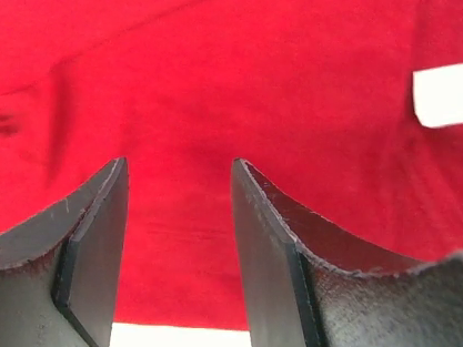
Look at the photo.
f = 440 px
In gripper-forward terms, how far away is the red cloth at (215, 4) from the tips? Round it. 10 centimetres
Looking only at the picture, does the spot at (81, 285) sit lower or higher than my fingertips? lower
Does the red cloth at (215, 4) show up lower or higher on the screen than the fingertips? higher
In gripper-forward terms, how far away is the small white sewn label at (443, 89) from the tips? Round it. 5 centimetres
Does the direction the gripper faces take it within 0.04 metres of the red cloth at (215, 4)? yep
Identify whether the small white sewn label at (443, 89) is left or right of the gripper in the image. right
